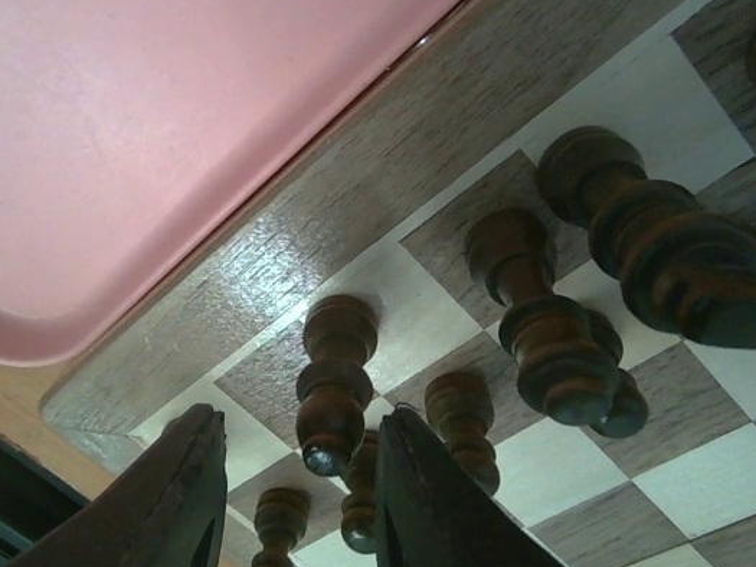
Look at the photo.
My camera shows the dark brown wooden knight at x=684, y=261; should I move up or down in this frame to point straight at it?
Up
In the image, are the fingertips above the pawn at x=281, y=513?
Yes
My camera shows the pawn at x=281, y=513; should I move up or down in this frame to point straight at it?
Down
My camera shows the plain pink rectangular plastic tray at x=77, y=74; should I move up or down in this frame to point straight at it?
Up
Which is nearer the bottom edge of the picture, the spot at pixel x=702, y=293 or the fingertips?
The fingertips
